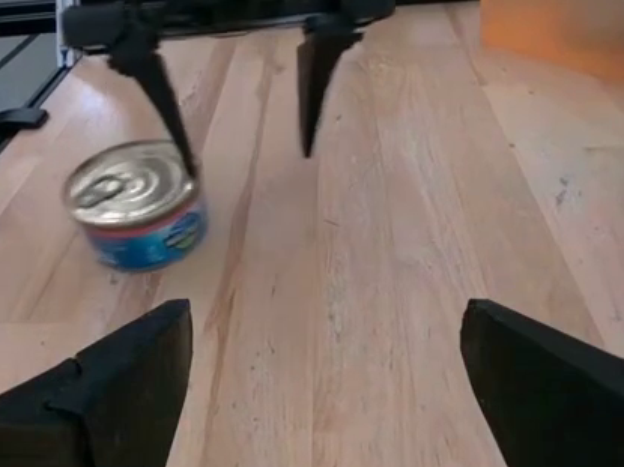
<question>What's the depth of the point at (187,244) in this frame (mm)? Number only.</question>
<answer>295</answer>
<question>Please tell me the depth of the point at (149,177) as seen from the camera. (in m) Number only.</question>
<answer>0.292</answer>
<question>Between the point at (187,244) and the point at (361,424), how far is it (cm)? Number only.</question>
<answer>14.8</answer>
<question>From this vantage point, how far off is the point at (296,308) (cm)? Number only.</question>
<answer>26.4</answer>
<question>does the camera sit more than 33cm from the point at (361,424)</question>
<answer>no</answer>
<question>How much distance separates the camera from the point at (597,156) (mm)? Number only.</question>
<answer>350</answer>
